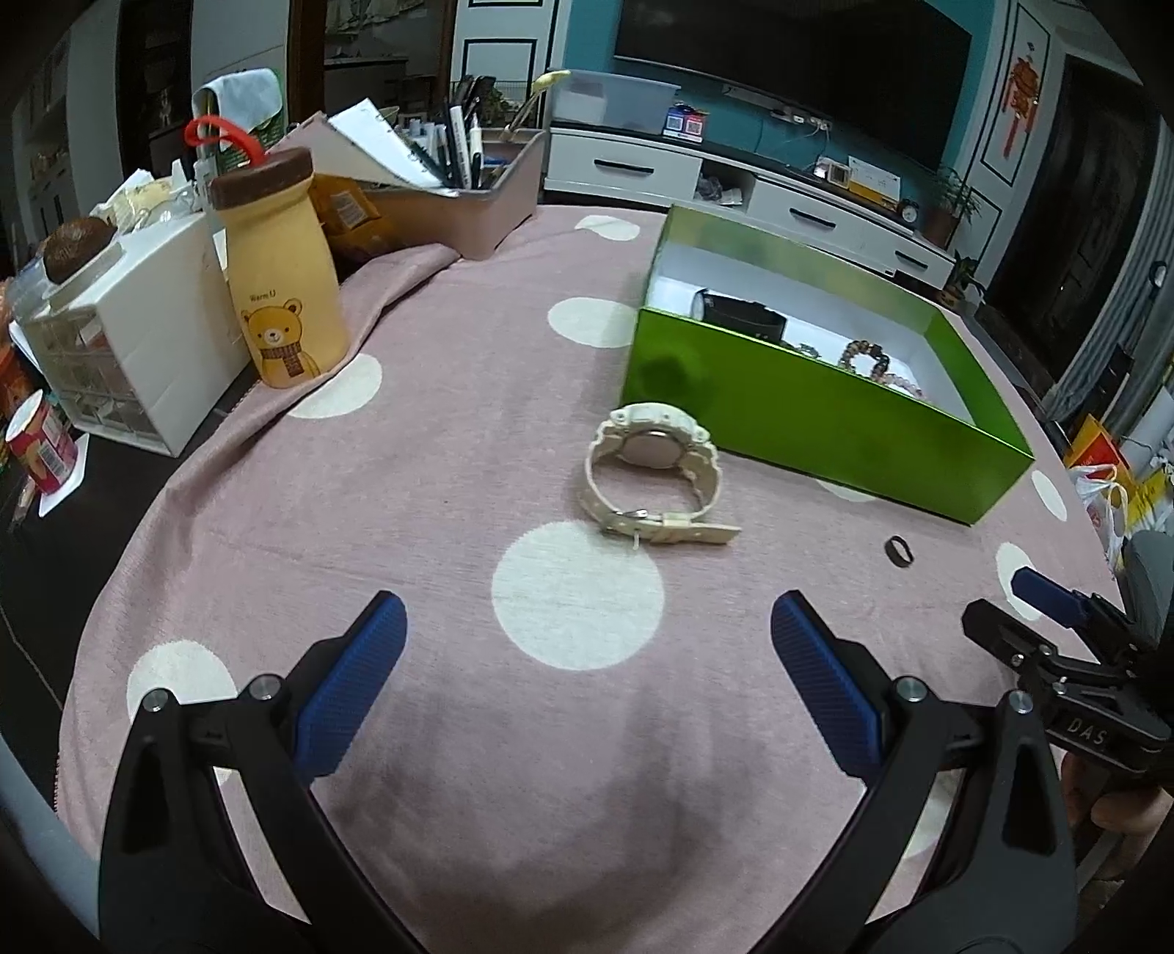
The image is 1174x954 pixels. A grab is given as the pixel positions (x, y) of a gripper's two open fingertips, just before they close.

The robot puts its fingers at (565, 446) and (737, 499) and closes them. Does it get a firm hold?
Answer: Yes

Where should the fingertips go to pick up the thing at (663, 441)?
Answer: [[569, 459], [727, 506]]

